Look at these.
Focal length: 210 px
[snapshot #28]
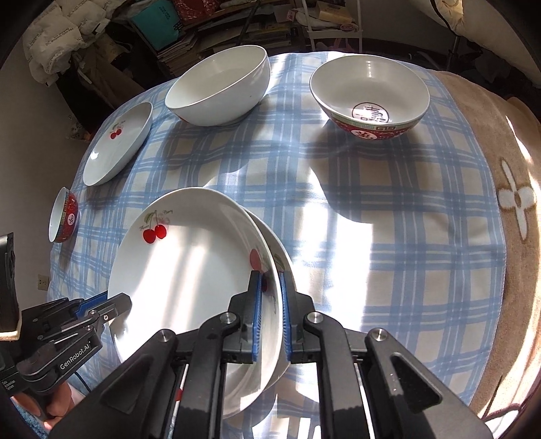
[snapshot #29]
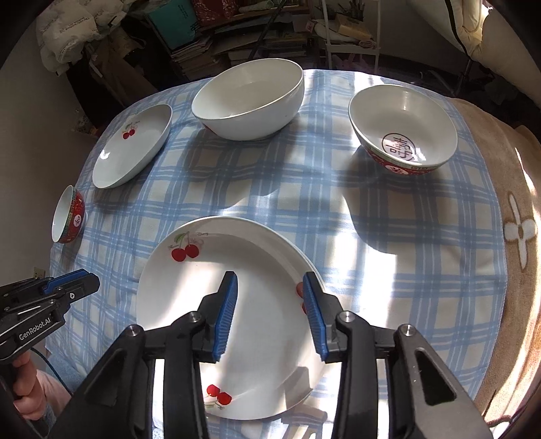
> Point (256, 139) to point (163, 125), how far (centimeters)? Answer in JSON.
{"answer_cm": 19.3}
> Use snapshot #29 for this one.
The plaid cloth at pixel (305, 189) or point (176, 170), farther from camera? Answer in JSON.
{"answer": "point (176, 170)"}
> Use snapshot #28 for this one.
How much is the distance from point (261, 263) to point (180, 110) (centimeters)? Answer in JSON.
{"answer_cm": 17.8}
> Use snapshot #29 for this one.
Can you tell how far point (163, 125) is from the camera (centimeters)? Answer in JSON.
{"answer_cm": 30.0}
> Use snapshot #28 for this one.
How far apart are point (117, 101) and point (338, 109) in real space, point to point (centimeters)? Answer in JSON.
{"answer_cm": 116.7}
